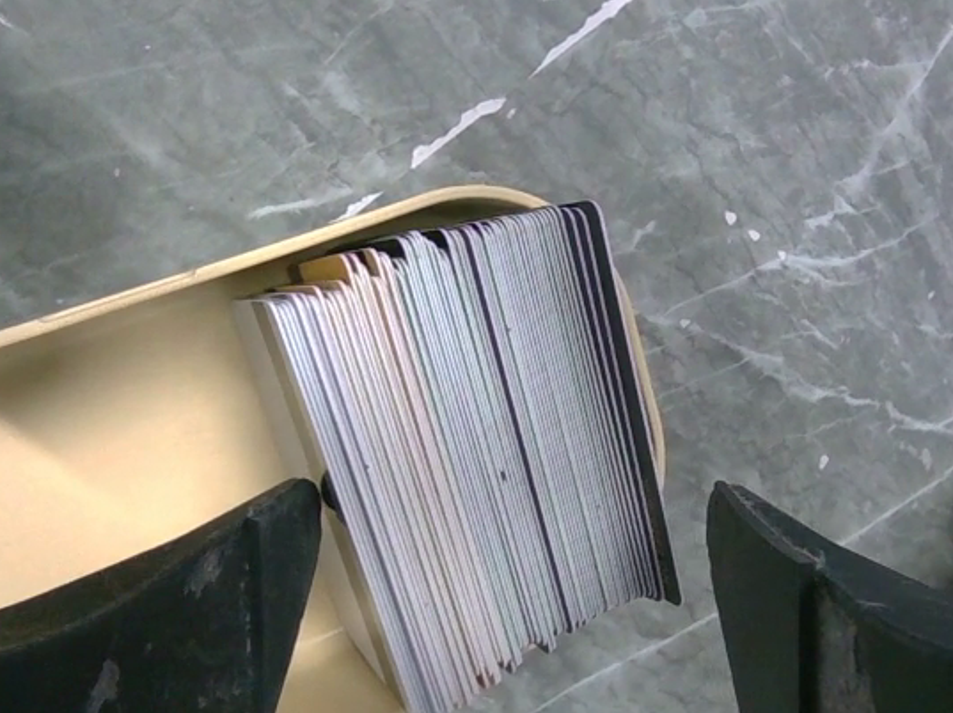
required lateral move for the beige card holder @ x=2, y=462:
left
the beige card holder forward offset from the fingertips along the approach axis (inches):
0.5
